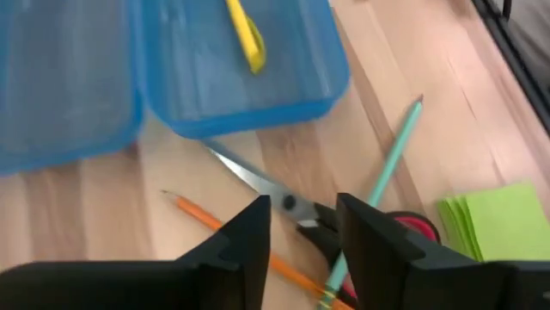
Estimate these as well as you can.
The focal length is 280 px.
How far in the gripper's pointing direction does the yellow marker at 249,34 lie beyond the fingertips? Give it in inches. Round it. 6 in
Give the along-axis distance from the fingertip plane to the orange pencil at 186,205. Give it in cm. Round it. 8 cm
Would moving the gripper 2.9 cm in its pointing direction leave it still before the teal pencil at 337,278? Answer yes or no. yes
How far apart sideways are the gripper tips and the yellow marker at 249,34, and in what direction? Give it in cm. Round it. left by 3 cm
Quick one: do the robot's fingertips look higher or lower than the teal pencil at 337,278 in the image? higher
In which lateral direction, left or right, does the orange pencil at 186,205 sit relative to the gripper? left
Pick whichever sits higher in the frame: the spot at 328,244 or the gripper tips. the gripper tips
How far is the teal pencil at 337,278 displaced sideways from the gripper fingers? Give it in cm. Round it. right by 3 cm
